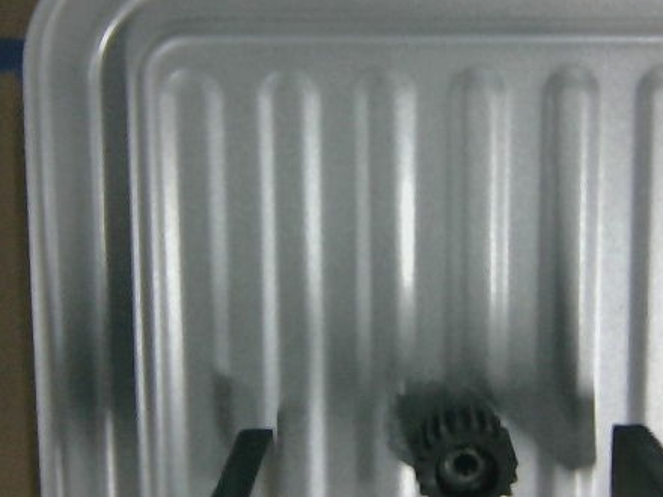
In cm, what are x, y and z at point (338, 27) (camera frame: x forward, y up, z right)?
(14.7, 4.7, 0.1)

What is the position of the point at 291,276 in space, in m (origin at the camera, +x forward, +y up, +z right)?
(0.155, -0.006, -0.009)

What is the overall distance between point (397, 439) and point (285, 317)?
0.122ft

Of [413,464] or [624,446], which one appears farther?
[413,464]

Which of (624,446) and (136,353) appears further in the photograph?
(136,353)

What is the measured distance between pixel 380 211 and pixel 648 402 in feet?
0.24

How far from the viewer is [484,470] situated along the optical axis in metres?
0.15

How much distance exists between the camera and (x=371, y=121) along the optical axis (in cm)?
15.0

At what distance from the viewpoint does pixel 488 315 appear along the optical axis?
0.15 meters

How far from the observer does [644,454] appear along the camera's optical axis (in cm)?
12.8

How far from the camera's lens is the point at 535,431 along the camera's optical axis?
0.16 metres

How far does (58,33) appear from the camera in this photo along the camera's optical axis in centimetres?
14.1

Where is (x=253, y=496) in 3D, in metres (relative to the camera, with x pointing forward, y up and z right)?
(0.125, -0.043, -0.013)

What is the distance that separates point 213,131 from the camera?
152mm

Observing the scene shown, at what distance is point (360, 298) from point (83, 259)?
0.196ft

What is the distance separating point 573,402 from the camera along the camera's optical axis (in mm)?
157

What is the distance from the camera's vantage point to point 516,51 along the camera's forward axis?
0.15m

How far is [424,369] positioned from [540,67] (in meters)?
0.07

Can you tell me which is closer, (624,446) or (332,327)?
(624,446)

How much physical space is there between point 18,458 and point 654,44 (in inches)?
6.58

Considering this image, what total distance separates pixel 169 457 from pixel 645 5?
0.472 feet
